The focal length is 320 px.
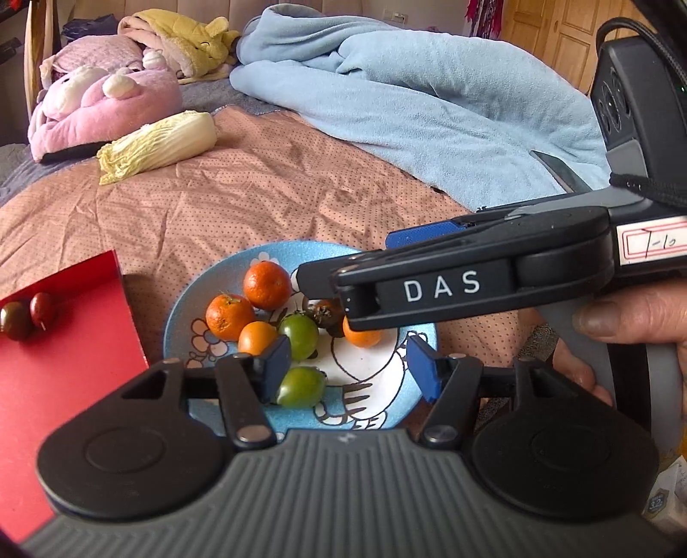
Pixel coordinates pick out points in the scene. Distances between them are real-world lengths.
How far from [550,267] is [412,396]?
15.5cm

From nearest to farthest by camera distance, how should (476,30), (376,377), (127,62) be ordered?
(376,377) → (127,62) → (476,30)

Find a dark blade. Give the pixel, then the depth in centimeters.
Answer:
(558, 171), 41.3 centimeters

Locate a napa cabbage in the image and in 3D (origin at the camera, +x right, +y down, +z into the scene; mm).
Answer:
(158, 145), at (-290, -181, 401)

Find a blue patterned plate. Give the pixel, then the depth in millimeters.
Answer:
(206, 292), 251 millimeters

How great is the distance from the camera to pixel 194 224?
0.331 meters

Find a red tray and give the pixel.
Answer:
(64, 365)

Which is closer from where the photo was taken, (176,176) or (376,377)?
(376,377)

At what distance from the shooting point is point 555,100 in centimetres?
41.9

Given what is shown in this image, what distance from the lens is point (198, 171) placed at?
1.345 feet

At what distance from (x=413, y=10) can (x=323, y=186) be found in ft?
8.545

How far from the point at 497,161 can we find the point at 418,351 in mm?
385

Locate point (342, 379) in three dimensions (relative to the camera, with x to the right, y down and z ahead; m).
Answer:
(-0.004, 0.083, 0.222)

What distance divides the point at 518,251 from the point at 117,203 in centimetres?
45.7

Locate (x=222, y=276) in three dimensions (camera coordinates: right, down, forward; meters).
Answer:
(-0.111, 0.011, 0.265)

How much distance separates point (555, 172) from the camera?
1.309ft

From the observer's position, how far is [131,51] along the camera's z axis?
79.3cm

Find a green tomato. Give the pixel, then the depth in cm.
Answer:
(300,386), 19.1 cm

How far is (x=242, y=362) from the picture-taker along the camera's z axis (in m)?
0.095

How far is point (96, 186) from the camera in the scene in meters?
0.371

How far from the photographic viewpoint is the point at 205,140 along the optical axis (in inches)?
17.51
